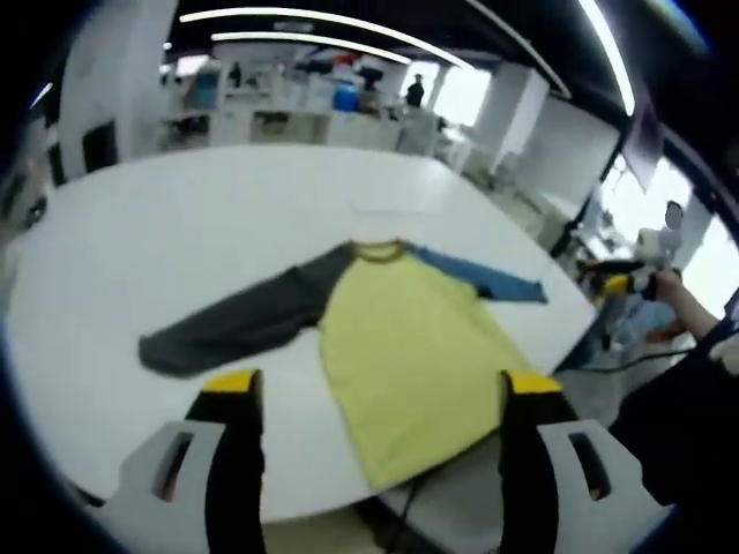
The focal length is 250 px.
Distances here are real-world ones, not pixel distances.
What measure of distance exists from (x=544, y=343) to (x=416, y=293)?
343 mm

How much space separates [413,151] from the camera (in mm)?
2389

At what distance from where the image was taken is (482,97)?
3781 millimetres

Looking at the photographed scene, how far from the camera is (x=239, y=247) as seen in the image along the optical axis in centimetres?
43.9

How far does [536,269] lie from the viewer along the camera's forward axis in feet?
2.353

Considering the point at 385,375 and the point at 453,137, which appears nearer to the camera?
the point at 385,375

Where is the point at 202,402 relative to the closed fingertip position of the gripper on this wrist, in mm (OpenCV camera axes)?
(-67, 1, -57)

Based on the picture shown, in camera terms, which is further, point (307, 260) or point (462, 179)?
point (462, 179)

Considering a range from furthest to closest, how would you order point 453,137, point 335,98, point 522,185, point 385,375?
point 522,185
point 453,137
point 335,98
point 385,375

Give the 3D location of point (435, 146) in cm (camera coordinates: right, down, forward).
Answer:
(57.3, -126.8, 220.6)

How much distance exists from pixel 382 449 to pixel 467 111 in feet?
18.813

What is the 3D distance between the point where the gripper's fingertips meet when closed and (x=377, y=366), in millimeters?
239

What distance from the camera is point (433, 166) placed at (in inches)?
48.56

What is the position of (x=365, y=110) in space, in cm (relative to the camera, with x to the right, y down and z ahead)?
(-14.5, -172.5, 221.7)

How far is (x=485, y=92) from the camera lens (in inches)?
142.22

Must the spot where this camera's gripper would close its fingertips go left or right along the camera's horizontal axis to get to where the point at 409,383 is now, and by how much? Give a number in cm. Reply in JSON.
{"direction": "right", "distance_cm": 4.8}

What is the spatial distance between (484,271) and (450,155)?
8.287 ft

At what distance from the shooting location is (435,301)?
475mm

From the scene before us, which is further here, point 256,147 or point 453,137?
point 453,137

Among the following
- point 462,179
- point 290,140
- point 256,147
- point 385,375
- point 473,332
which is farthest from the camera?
point 290,140

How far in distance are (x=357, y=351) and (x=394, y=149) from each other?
8.728 feet

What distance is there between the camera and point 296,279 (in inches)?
16.52

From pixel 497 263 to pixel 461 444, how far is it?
52.6 cm

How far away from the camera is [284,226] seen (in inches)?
20.58

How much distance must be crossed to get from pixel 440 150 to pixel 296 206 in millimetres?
2455

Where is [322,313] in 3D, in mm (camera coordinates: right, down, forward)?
(-91, 67, 386)

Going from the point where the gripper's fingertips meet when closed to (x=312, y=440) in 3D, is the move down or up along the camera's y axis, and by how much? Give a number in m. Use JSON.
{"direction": "down", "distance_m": 0.158}
